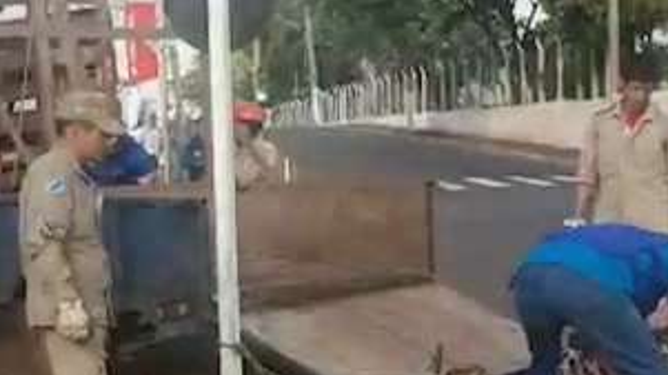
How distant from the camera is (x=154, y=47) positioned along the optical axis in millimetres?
15618

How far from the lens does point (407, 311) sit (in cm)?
962

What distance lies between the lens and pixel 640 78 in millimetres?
7764

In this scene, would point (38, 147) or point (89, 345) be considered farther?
point (38, 147)

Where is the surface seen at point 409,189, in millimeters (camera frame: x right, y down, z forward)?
(466, 13, 10470)

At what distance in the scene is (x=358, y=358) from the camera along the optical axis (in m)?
8.73

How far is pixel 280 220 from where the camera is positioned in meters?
11.1

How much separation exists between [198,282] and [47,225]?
3315 mm

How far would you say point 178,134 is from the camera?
59.8 ft

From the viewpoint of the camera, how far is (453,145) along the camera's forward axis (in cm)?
5452

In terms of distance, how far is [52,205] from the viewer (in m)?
5.96

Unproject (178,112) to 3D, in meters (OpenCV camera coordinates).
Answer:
(-1.79, -0.87, 19.82)

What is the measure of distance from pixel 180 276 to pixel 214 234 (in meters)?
0.78

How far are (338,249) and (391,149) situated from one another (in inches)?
1634

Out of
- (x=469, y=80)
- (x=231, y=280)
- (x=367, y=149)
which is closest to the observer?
(x=231, y=280)

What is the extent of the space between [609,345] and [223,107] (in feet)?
8.42

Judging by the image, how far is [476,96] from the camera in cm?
6224

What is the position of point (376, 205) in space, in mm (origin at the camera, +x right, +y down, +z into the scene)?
(264, 111, 10614)

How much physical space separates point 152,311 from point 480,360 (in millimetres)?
1854

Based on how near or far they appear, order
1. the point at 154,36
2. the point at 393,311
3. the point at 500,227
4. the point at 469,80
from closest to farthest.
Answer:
the point at 393,311, the point at 154,36, the point at 500,227, the point at 469,80

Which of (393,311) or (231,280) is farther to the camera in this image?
(393,311)

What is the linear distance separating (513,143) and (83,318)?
47.1 meters

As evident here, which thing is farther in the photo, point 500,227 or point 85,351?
point 500,227
